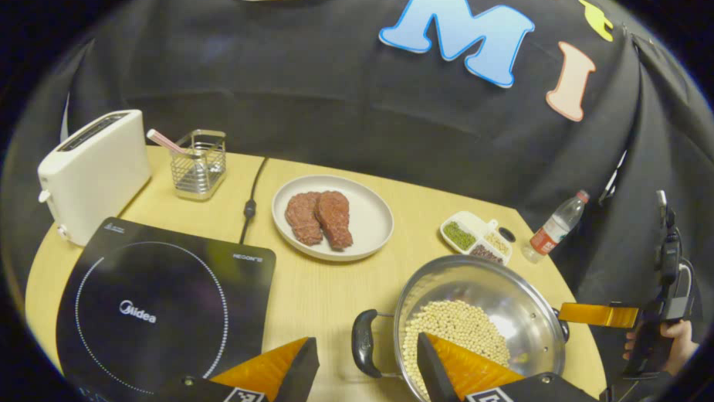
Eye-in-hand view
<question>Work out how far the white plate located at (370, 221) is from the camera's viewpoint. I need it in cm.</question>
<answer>46.8</answer>
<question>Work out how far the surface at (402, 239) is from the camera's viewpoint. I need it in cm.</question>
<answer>45.7</answer>
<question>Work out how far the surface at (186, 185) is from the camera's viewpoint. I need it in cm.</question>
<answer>38.5</answer>
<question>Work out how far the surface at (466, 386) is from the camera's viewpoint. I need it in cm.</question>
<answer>7.1</answer>
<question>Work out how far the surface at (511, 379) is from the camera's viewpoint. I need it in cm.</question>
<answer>6.7</answer>
